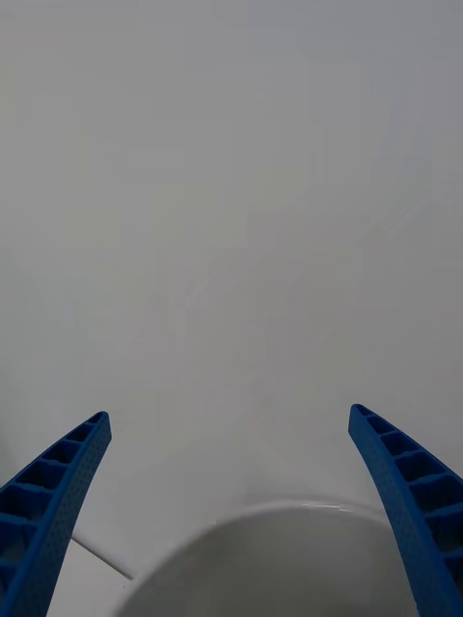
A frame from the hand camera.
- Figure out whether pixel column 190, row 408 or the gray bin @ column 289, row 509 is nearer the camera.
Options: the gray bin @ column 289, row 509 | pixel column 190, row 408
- the gray bin @ column 289, row 509
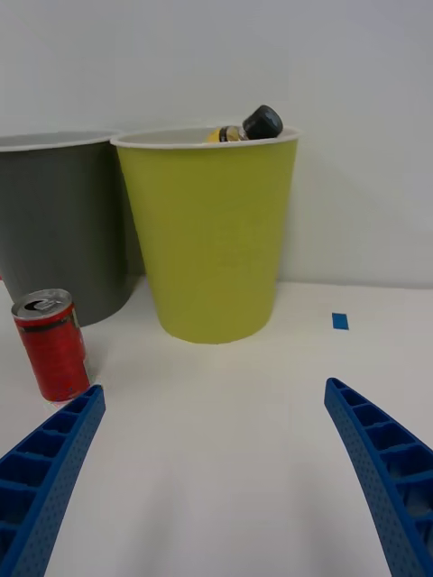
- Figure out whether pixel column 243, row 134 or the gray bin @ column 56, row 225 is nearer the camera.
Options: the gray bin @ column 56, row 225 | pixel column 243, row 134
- pixel column 243, row 134
